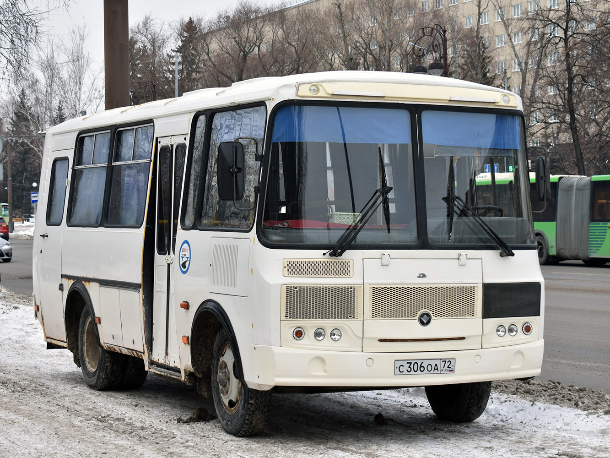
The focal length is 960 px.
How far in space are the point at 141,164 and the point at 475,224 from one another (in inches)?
131

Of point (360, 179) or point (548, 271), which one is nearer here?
point (360, 179)

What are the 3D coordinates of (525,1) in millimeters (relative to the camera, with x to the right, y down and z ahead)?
(17296, -17892, 75822)

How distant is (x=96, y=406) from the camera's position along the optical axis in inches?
334

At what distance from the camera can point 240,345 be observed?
695 centimetres

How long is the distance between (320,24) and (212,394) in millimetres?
47796

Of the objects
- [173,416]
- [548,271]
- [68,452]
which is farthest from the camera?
[548,271]

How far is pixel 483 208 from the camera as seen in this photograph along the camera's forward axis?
7.25 metres

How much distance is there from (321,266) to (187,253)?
5.41ft

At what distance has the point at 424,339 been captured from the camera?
677 centimetres

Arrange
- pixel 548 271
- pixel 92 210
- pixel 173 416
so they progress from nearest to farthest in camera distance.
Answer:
pixel 173 416, pixel 92 210, pixel 548 271

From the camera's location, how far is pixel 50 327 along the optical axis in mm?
10788

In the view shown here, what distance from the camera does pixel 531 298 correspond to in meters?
7.23

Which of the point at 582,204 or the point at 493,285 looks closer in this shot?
the point at 493,285

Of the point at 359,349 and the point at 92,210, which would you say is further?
the point at 92,210

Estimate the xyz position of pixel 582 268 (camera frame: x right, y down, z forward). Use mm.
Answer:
(8336, 1188, 28984)

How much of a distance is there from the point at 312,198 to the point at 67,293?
4426mm

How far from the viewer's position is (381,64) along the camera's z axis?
52.3 m

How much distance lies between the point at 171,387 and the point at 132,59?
53842 millimetres

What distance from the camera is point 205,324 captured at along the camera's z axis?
7692 millimetres

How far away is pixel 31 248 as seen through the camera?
46.6m

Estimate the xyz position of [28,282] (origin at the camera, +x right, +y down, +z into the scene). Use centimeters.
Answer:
(-720, 140, 2493)

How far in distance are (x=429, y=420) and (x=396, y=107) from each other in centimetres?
259
